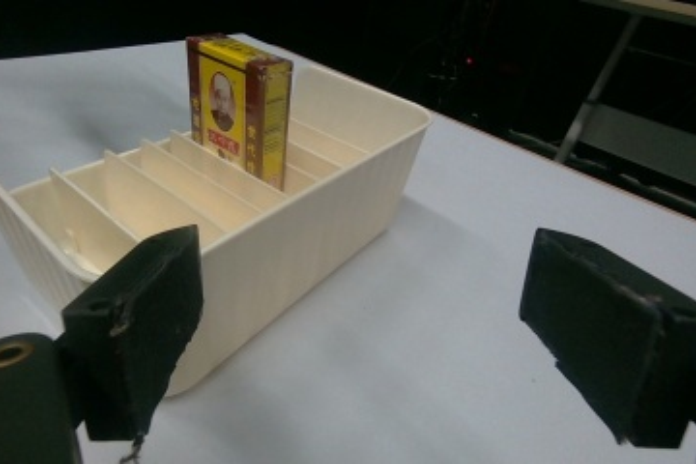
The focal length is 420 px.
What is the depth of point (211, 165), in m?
0.26
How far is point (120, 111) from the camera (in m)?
0.43
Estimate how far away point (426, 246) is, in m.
0.32
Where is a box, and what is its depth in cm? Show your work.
Position in the image: (240, 76)
Edges: (231, 161), (240, 44)
Apparent size = sqrt((240 - 231)**2 + (161 - 44)**2) = 117 px
True size ~ 6.6 cm
Depth = focal length * true size / apparent size = 420 * 6.6 / 117 = 23.7 cm
